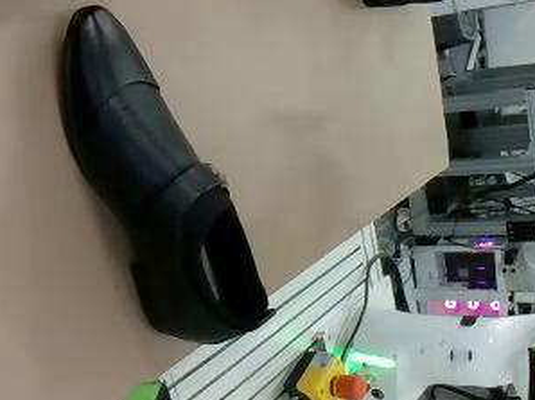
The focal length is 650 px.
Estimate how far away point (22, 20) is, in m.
0.414
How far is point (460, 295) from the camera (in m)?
3.033
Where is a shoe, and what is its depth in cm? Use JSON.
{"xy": [194, 273], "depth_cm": 45.6}
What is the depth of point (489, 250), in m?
2.910
